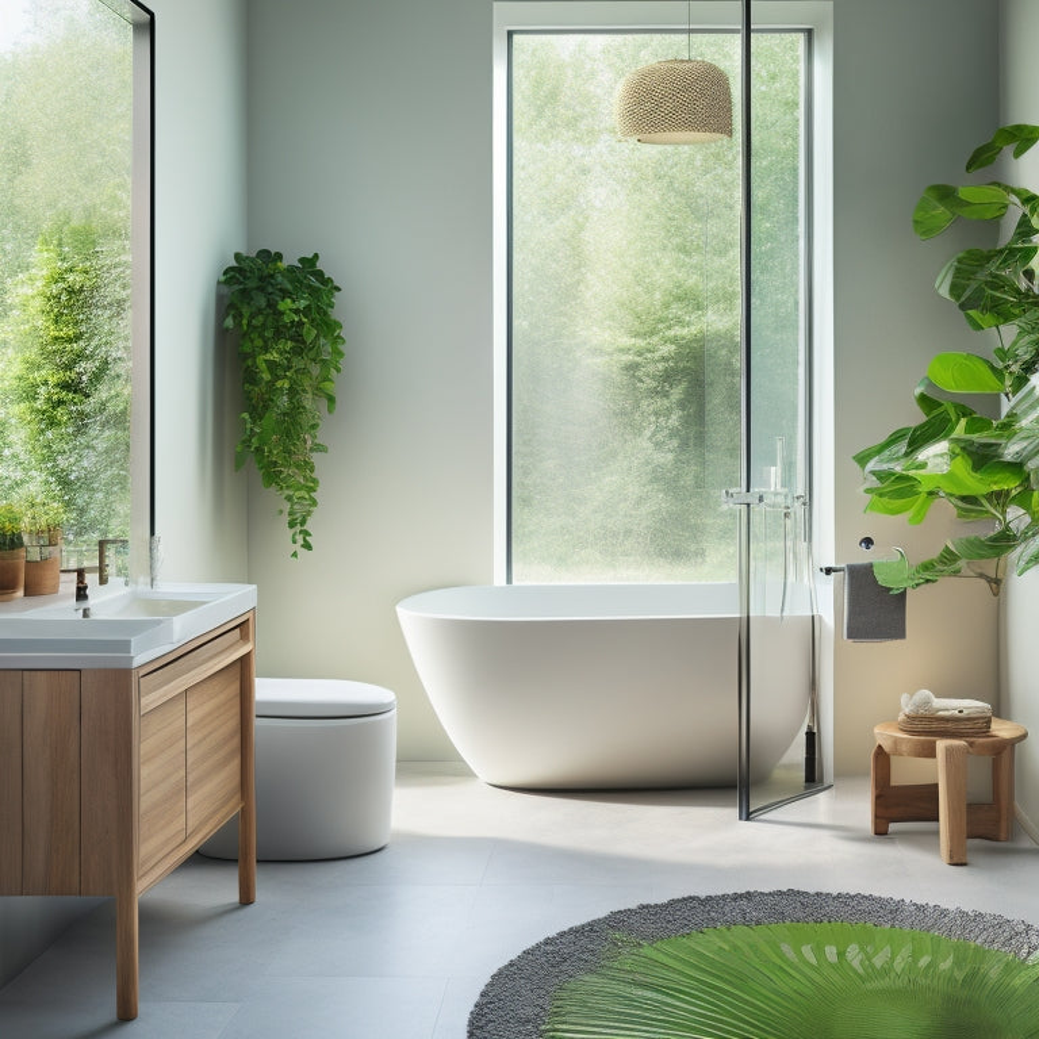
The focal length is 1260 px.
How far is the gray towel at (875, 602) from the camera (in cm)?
423.0
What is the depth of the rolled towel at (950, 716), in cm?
388.5
